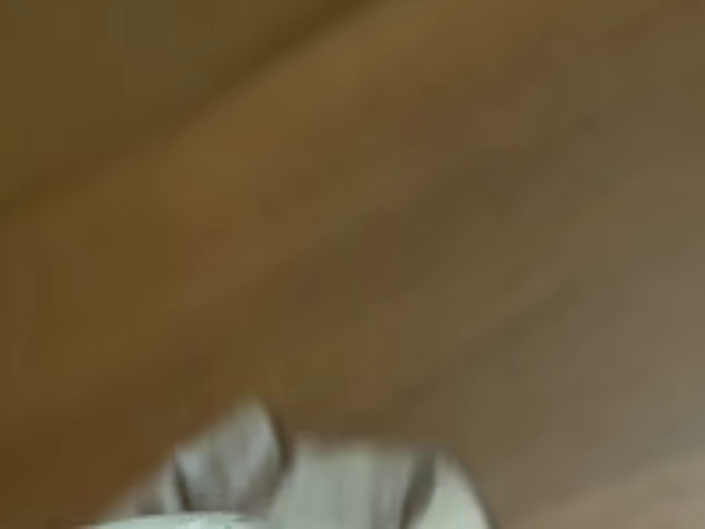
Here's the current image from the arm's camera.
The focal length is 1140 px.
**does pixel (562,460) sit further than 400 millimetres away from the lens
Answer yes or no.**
yes

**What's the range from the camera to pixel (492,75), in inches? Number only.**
27.6

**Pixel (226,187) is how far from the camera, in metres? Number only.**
0.763

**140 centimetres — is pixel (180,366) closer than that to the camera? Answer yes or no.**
yes

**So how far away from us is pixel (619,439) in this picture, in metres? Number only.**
0.567

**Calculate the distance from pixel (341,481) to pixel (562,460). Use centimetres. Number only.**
12.4

